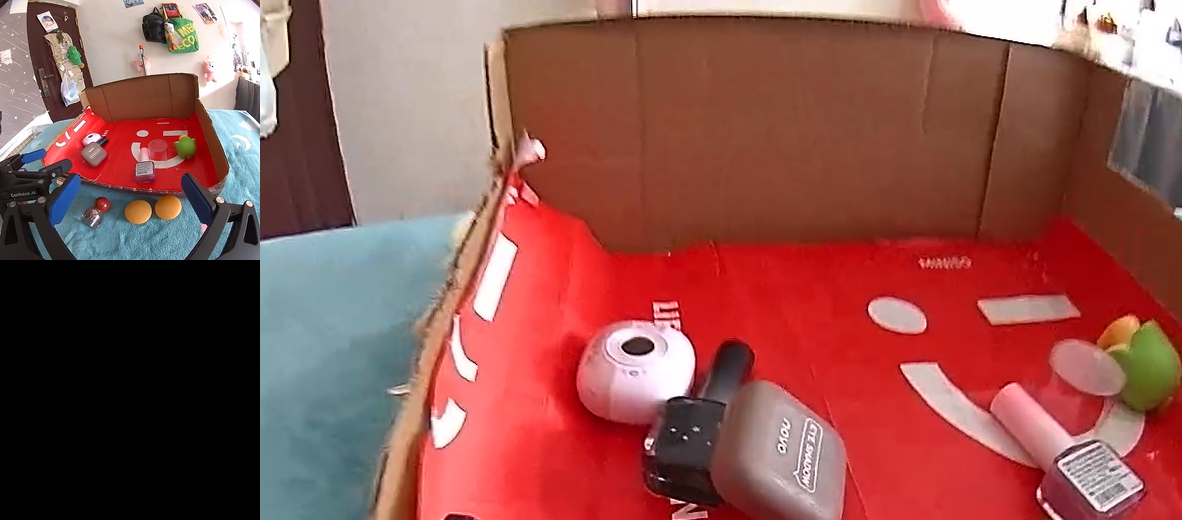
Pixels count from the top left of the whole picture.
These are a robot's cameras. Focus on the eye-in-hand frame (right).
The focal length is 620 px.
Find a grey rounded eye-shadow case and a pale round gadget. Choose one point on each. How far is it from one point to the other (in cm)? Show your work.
Grey rounded eye-shadow case: pixel (785, 475), depth ≈ 19.2 cm
Pale round gadget: pixel (636, 373), depth ≈ 23.7 cm
Offset across the image ≈ 6.3 cm
Depth offset = 23.7 - 19.2 = 4.5 cm
Straight-line distance = √(offset across the image² + depth offset²) = √(6.3² + 4.5²) = 7.7 cm
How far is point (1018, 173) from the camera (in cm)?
36.4
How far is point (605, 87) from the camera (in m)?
0.30
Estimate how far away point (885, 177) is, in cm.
35.6
